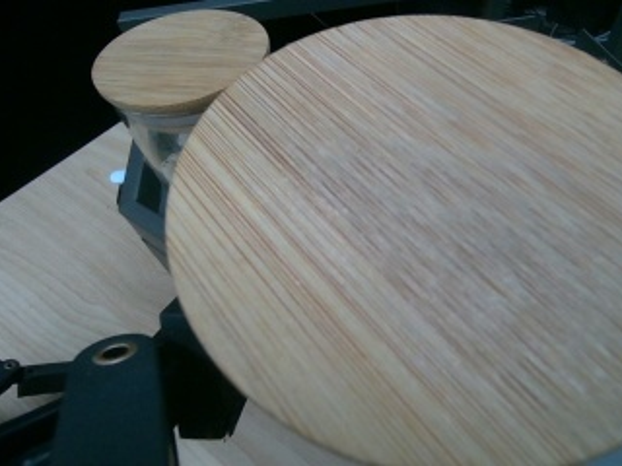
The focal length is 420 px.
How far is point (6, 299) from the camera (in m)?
0.341
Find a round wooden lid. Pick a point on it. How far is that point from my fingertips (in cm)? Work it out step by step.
Where the fingertips would meet: at (409, 257), depth ≈ 11.2 cm
Round wooden lid: at (175, 61), depth ≈ 16.0 cm
Ahead = object depth - fingertip depth = 16.0 - 11.2 = 4.8 cm
Right of the fingertips ≈ -8.5 cm
Down from the fingertips ≈ -7.2 cm
Total distance = sqrt(ahead^2 + right^2 + down^2) = sqrt(4.8^2 + (-8.5)^2 + (-7.2)^2) = 12.1 cm
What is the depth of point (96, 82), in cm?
15.4
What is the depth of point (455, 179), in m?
0.070
